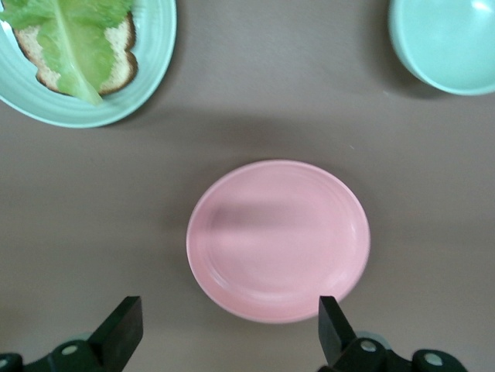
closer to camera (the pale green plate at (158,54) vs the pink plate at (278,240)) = pale green plate
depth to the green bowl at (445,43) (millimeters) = 273
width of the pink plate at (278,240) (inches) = 8
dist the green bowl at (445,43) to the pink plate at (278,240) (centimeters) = 25
